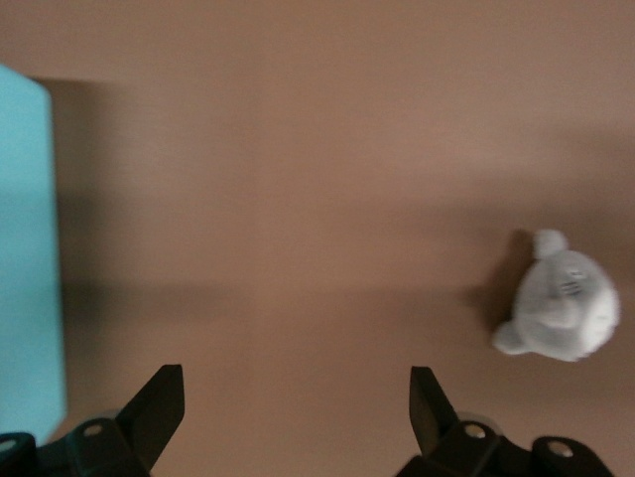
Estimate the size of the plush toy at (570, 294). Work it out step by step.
Actual span ≈ 9.0 cm
Edges: (545, 355), (586, 256)
Apparent span = sqrt((586 - 545)^2 + (355 - 256)^2) = 107 px
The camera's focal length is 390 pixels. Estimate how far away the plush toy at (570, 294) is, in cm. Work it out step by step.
Depth = focal length * actual span / apparent span = 390 * 9.0 / 107 = 32.8 cm
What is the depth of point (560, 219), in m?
0.364
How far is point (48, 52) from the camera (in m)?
0.307
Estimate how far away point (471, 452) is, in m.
0.096
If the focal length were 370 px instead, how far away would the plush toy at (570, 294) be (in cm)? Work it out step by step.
Depth = focal length * actual span / apparent span = 370 * 9.0 / 107 = 31.1 cm
